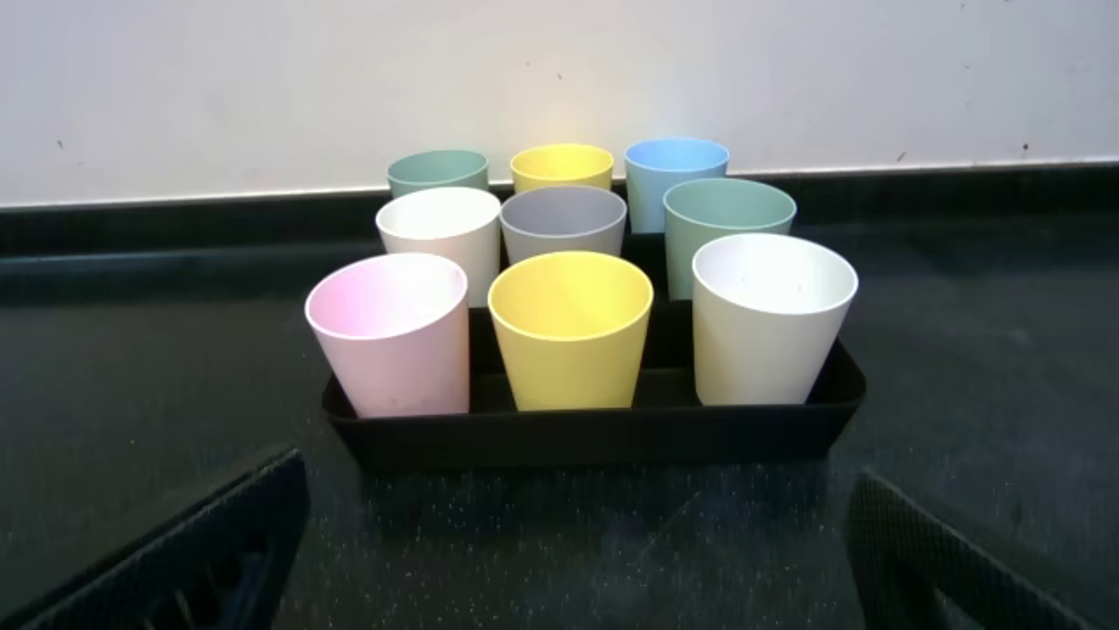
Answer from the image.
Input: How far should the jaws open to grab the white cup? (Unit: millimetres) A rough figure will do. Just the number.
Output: 64
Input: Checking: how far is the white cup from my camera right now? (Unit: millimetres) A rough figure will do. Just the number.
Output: 239
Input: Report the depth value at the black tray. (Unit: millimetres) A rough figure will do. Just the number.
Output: 266
